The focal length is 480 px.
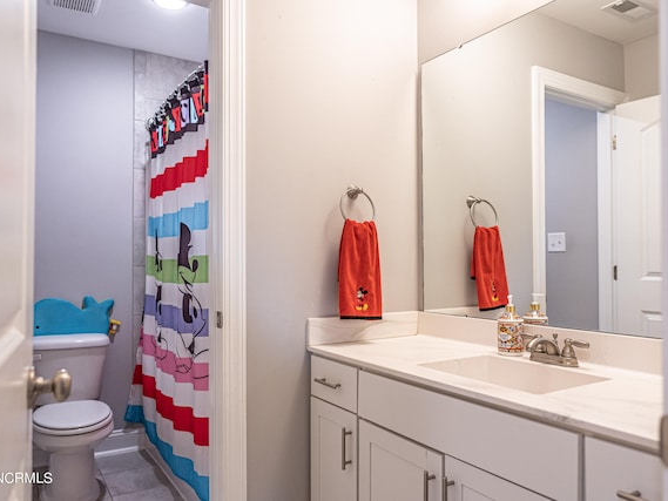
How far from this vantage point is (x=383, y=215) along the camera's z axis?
6.58ft

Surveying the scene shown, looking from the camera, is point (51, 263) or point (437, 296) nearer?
point (437, 296)

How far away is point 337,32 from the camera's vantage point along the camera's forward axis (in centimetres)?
189

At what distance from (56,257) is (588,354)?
2.68 m

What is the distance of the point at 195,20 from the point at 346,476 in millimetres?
2379

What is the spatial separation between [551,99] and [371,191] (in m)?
0.72

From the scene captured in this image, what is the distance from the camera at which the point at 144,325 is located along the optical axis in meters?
2.82

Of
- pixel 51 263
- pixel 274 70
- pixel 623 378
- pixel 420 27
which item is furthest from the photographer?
pixel 51 263

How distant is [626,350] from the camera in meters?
1.40

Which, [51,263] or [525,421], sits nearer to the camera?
[525,421]

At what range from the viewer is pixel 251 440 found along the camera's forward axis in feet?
5.43

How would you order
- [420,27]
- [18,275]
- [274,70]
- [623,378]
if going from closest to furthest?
[18,275] → [623,378] → [274,70] → [420,27]

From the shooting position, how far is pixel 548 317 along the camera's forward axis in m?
1.62

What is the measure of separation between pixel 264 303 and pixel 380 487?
690mm

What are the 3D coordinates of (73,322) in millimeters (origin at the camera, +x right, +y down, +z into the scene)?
(-1481, 407, 2710)

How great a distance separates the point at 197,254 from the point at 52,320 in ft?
3.66

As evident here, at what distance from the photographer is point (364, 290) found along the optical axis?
1.81 meters

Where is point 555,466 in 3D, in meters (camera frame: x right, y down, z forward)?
(0.44, 0.43, 0.97)

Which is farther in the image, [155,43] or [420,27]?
[155,43]

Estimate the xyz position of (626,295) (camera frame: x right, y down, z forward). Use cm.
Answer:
(85, 13, 143)

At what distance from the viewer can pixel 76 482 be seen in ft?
7.39

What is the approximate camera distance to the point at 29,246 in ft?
2.56

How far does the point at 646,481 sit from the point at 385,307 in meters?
1.20
